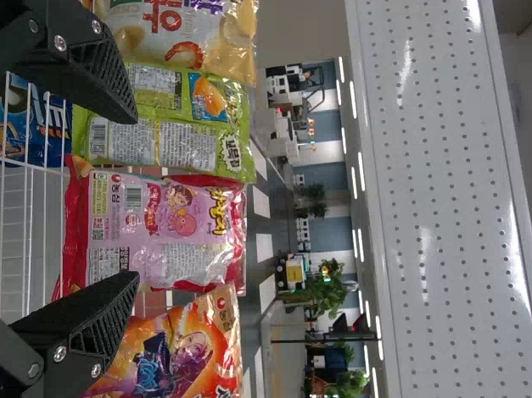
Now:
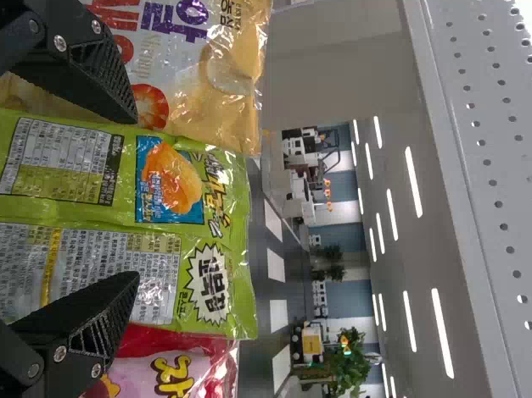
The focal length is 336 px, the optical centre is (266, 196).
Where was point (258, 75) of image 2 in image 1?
[253, 34]
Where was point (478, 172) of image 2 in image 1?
[374, 93]
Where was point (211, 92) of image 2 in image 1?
[226, 46]
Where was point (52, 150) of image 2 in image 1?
[148, 80]
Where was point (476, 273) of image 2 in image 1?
[367, 144]
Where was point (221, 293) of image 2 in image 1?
[237, 158]
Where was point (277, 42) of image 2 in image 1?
out of view
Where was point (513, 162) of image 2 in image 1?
[392, 87]
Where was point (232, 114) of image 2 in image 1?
[239, 60]
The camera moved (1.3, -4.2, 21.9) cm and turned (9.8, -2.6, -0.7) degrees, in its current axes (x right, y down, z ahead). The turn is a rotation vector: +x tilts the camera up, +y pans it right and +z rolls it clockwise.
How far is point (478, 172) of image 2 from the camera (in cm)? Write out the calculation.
Match in image 1: (374, 93)
Lens distortion: small
Corrected for the turn = (374, 93) rotated by (-9.8, 2.6, 0.7) degrees = (388, 154)
Disparity in x = 388 - 478 = -90 px
Pixels from centre = 388 - 266 = 122 px
Depth = (focal length · move right - pixels from centre · move ahead) / disparity = (336 · 1.3 - 122 · 21.9) / (-90) = (436.8 - 2671.8) / (-90) = -2235 / (-90) = 24.8 cm
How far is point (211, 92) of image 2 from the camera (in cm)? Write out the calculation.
Match in image 1: (226, 46)
Lens distortion: small
Corrected for the turn = (226, 46) rotated by (-9.8, 2.6, 0.7) degrees = (245, 111)
Disparity in x = 245 - 211 = 34 px
Pixels from centre = 245 - 266 = -21 px
Depth = (focal length · move right - pixels from centre · move ahead) / disparity = (336 · 1.3 - (-21) · 21.9) / 34 = (436.8 - (-459.9)) / 34 = 896.7 / 34 = 26.4 cm
